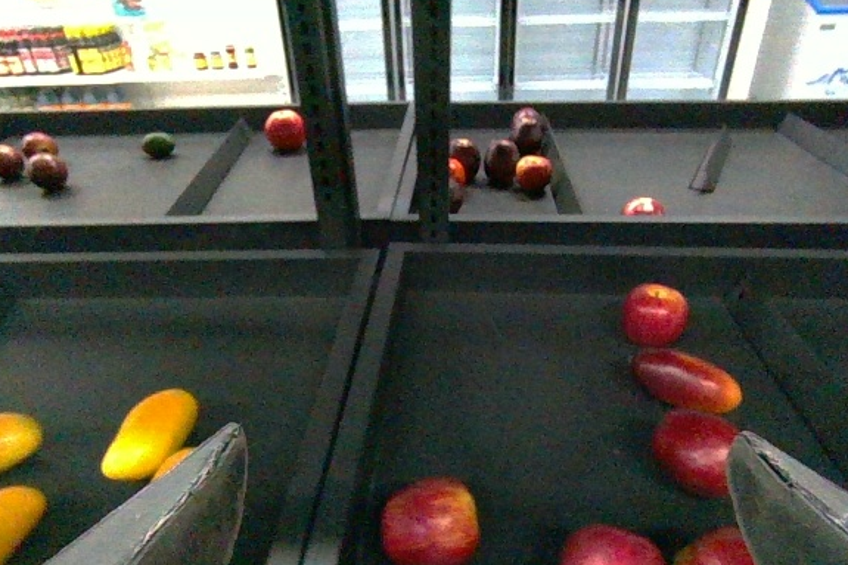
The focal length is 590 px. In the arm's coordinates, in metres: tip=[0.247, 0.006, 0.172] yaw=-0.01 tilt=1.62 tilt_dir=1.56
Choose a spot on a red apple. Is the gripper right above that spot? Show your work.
Red apple: pixel (431, 521)
Spot straight below the gripper: below the picture
Offset right in the picture: about -0.024 m
Offset up in the picture: about 0.279 m
Picture right, in the arm's axes = (cos(yaw), sin(yaw)) = (cos(-0.01), sin(-0.01)) = (1.000, -0.010)
Picture up, in the arm's axes = (-sin(yaw), cos(yaw)) = (0.010, 1.000)
Move = offset right * picture right + offset up * picture up = -0.024 * (1.000, -0.010) + 0.279 * (0.010, 1.000) = (-0.021, 0.279) m
New position = tip + move = (0.247, 0.006) + (-0.021, 0.279) = (0.226, 0.285) m
Length of the move = sqrt((-0.021)^2 + 0.279^2) = 0.280 m
Lined up (within 0.02 m)? 0.280 >= 0.02, so no
